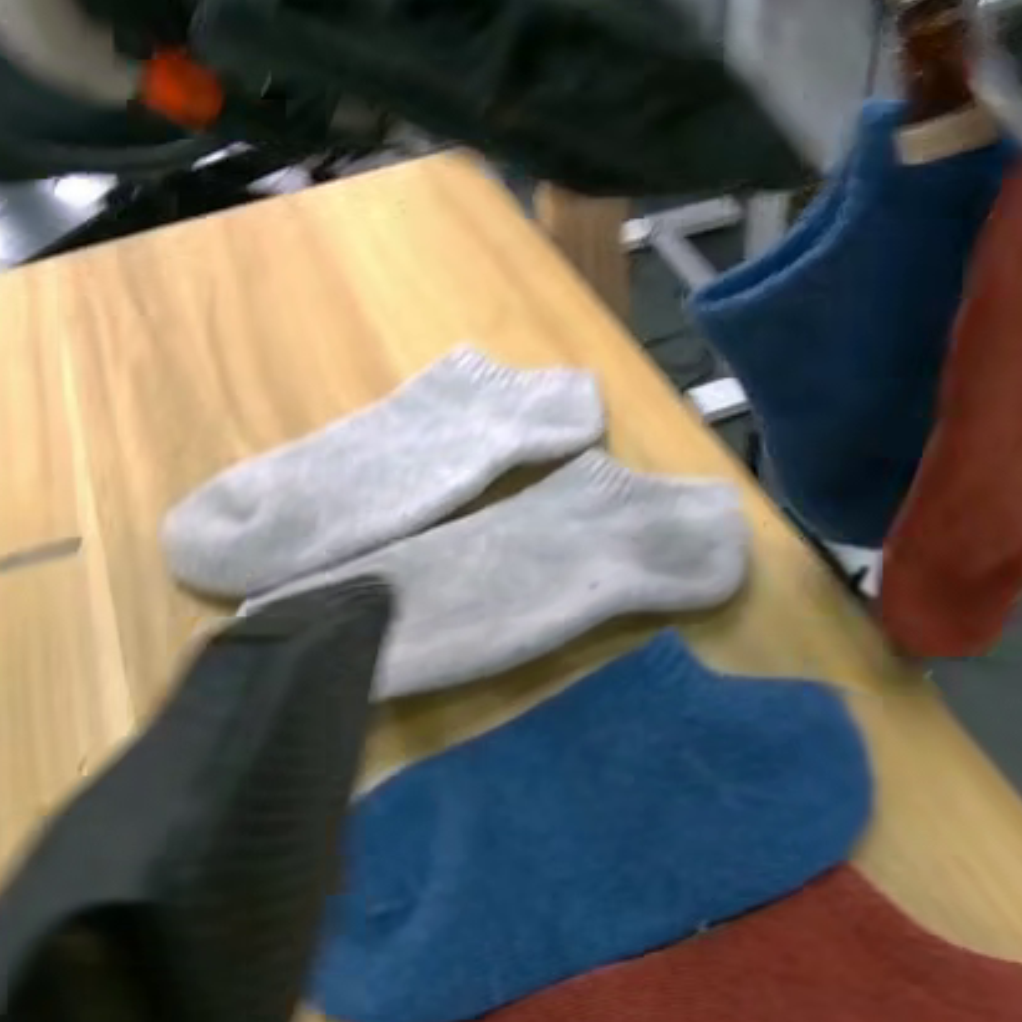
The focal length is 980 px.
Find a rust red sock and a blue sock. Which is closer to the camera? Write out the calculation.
Rust red sock: pixel (819, 993), depth ≈ 26.5 cm
Blue sock: pixel (670, 794), depth ≈ 30.0 cm
Compare the depths: 26.5 < 30.0
Closer to the camera: rust red sock
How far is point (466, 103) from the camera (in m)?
0.127
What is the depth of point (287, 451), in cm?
40.7
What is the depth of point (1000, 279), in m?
0.219
